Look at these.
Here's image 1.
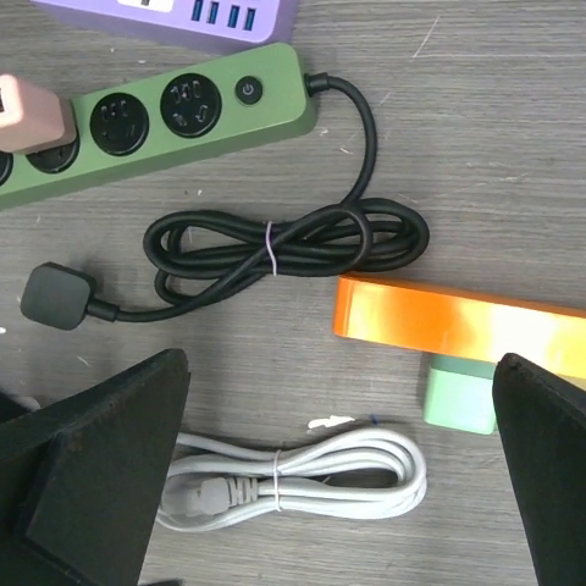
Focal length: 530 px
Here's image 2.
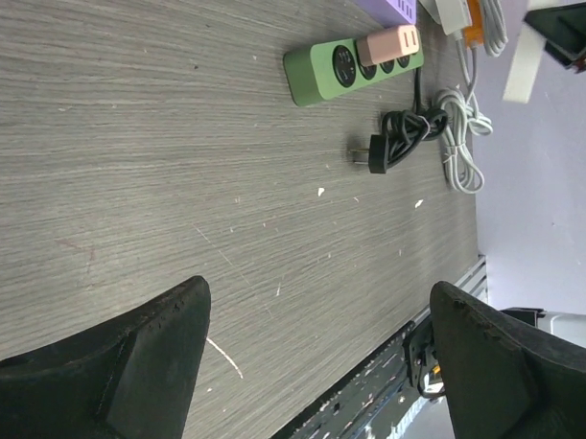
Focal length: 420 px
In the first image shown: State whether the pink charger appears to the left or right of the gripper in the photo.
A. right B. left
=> B
